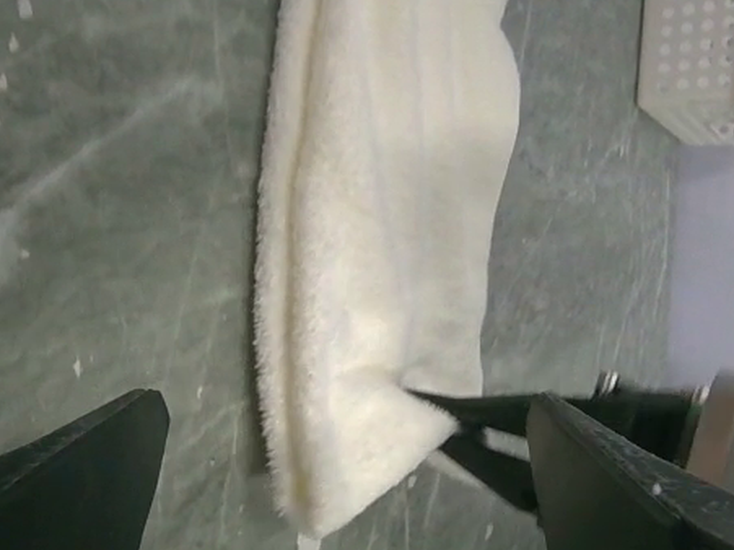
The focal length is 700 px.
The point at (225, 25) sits 9.4 inches from the camera.
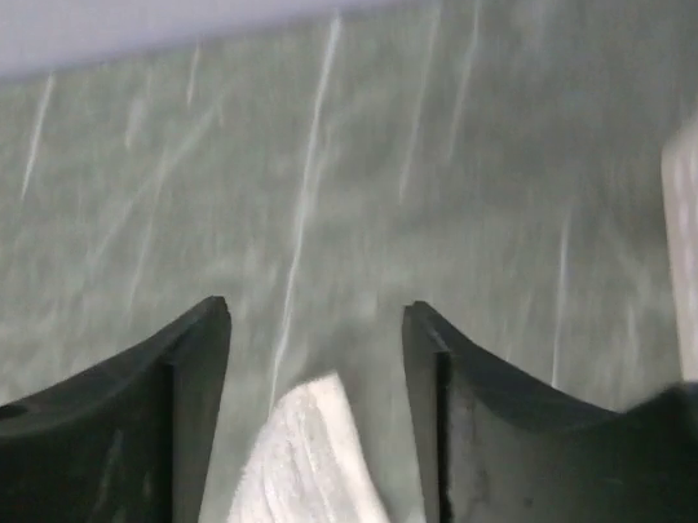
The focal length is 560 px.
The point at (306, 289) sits 9.8 inches from the camera.
